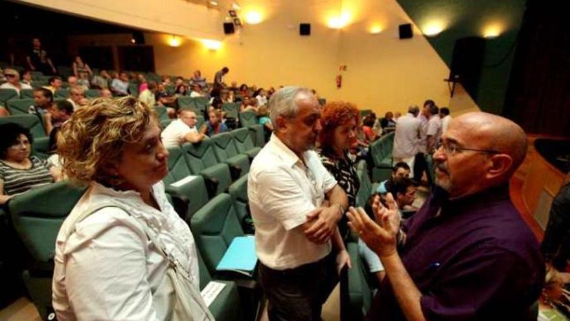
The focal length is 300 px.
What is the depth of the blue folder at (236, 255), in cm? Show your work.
Edges: (217, 263), (256, 263)
Physical size ~ 23.3 cm
Size in the image = 256 - 217 = 39 px
Distance from the camera = focal length * physical size / size in the image = 300 * 23.3 / 39 = 179.2 cm
